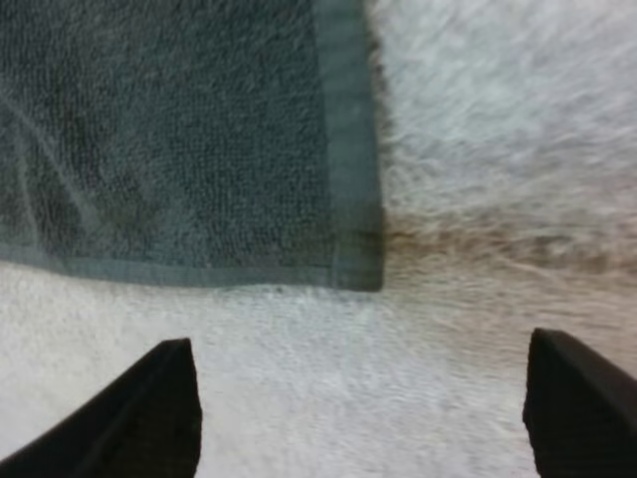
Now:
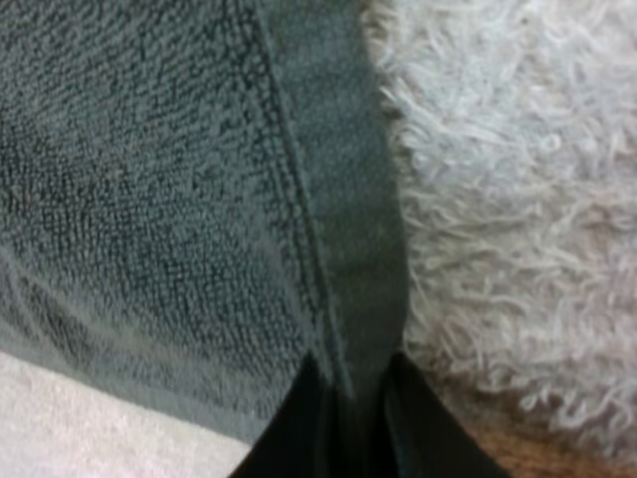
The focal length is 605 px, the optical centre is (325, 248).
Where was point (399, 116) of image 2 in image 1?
[378, 47]
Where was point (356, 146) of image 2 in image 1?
[348, 64]
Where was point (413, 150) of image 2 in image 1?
[385, 68]
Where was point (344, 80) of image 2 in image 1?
[347, 20]
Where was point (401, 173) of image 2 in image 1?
[373, 86]
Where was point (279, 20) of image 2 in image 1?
out of view
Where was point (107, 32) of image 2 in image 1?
out of view
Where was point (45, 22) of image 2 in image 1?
out of view
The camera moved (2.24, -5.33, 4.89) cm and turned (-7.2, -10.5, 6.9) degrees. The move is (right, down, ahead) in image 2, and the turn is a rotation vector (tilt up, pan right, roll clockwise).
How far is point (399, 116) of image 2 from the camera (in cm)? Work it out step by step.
In image 1: (378, 47)
Lens distortion: small
With the camera's turn undone = (378, 47) rotated by (7.2, 10.5, -6.9) degrees = (467, -62)
Parallax in y = -62 - 116 = -178 px
Pixels from centre = -62 - 248 = -310 px
Depth = (focal length · move down - pixels from centre · move ahead) / parallax = (605 · (-5.33) - (-310) · 4.89) / (-178) = (-3224.65 - (-1515.9)) / (-178) = -1708.75 / (-178) = 9.6 cm
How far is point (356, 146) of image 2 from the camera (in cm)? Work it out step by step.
In image 1: (348, 64)
Lens distortion: small
With the camera's turn undone = (348, 64) rotated by (7.2, 10.5, -6.9) degrees = (436, -36)
Parallax in y = -36 - 146 = -182 px
Pixels from centre = -36 - 248 = -284 px
Depth = (focal length · move down - pixels from centre · move ahead) / parallax = (605 · (-5.33) - (-284) · 4.89) / (-182) = (-3224.65 - (-1388.76)) / (-182) = -1835.89 / (-182) = 10.1 cm
